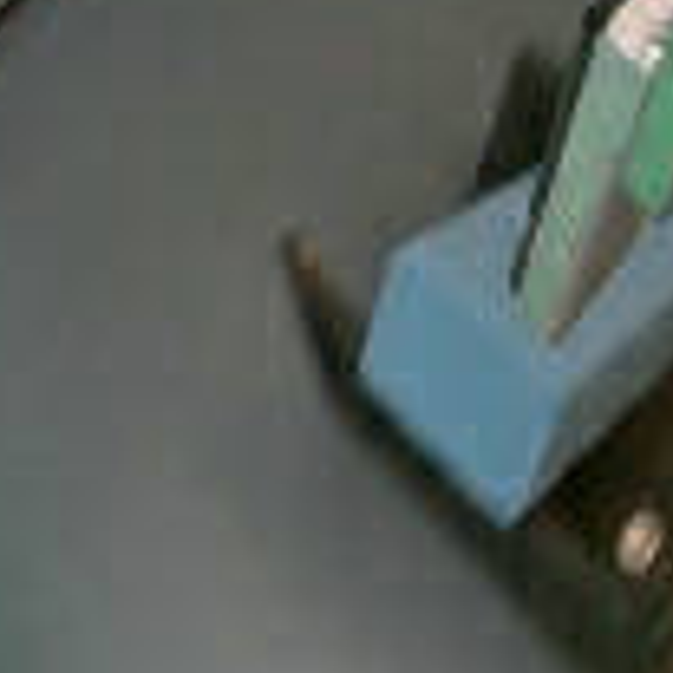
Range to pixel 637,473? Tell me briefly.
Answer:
Estimated at 0.312 m.
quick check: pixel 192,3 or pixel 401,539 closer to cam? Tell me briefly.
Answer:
Pixel 401,539, it seems.
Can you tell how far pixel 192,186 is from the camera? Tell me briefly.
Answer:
Around 0.386 m.
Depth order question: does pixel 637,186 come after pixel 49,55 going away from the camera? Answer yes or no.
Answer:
no
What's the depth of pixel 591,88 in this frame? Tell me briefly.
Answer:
Estimated at 0.114 m.
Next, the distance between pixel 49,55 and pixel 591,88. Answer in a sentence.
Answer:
That's roughly 0.351 m.
